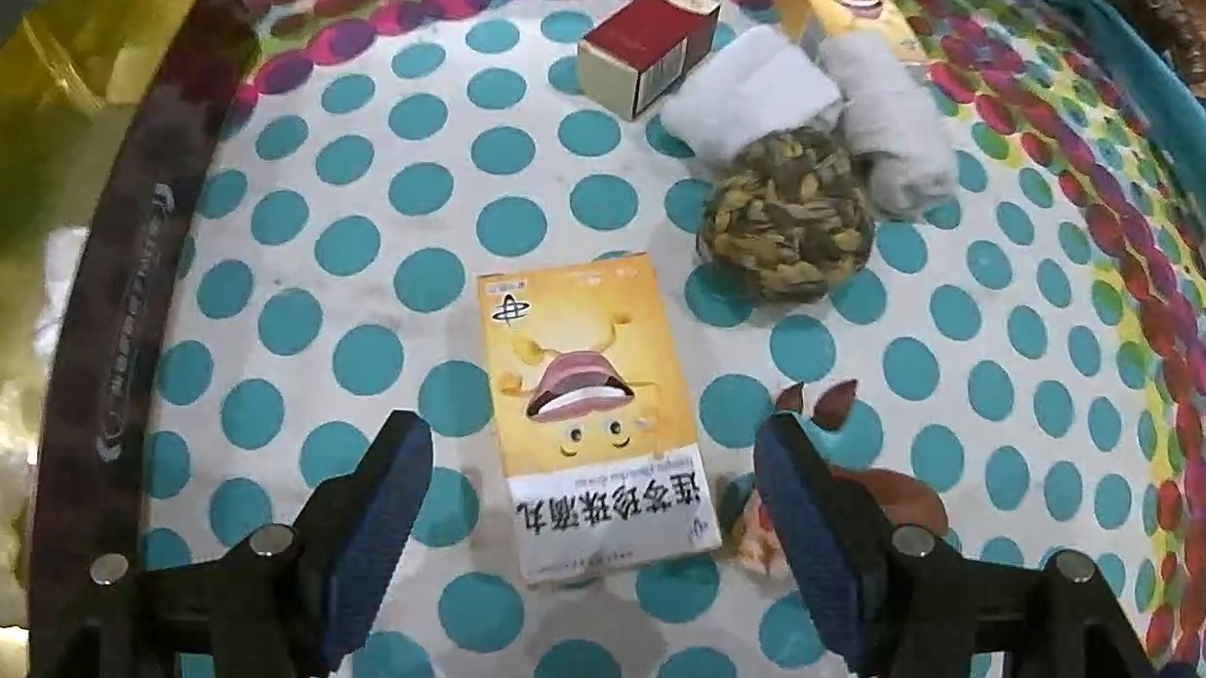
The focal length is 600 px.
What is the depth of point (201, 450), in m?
0.162
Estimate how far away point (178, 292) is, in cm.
18.8
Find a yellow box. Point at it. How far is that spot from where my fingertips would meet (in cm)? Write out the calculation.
Where the fingertips would meet: pixel (589, 413), depth: about 13.1 cm
Yellow box: pixel (592, 410), depth: about 15.0 cm
Ahead = object depth - fingertip depth = 15.0 - 13.1 = 1.9 cm
Right of the fingertips: about 0.1 cm
Down from the fingertips: about 0.4 cm
Total distance = sqrt(ahead^2 + right^2 + down^2) = sqrt(1.9^2 + 0.1^2 + 0.4^2) = 1.9 cm
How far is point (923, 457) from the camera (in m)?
0.174
